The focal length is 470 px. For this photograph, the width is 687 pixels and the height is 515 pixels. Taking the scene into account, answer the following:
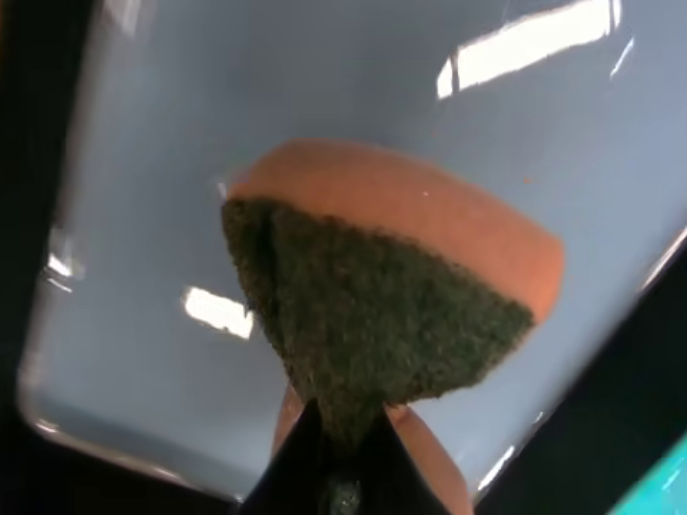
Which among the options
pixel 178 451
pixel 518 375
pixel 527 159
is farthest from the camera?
pixel 178 451

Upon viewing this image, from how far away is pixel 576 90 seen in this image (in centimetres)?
12.0

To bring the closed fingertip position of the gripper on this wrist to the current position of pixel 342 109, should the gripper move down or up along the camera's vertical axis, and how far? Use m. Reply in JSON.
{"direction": "up", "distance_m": 0.074}

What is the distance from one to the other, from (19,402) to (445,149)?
0.173m

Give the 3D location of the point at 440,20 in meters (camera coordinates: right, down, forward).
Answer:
(0.024, -0.059, 0.115)

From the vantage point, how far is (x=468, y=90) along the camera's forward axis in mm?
122

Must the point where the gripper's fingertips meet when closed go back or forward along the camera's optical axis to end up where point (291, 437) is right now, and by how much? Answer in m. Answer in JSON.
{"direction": "back", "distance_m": 0.020}

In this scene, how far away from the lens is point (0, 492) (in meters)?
0.158

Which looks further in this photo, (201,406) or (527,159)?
(201,406)

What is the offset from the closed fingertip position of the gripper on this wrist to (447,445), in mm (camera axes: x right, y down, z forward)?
(39, 34, 72)

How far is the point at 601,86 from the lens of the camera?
0.392 feet

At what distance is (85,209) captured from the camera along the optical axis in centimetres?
14.0

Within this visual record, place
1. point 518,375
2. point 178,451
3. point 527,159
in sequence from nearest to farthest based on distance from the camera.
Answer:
point 527,159
point 518,375
point 178,451

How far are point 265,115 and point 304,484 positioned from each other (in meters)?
0.096

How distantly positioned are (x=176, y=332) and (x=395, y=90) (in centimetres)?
10.3

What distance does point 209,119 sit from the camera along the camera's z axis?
0.128m

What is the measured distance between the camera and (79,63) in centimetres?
12.3

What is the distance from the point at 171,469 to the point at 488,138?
16.5 centimetres

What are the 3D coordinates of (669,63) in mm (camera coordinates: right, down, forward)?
(82, -49, 116)

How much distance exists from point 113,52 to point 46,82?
22 mm

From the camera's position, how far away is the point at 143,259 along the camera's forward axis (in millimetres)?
145

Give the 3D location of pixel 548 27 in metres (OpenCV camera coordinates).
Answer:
(0.051, -0.057, 0.115)

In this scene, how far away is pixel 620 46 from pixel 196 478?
0.654 feet

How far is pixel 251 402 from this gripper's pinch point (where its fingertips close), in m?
0.078

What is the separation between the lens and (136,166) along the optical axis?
0.440 feet

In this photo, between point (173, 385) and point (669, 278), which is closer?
point (669, 278)

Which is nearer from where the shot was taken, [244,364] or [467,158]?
[467,158]
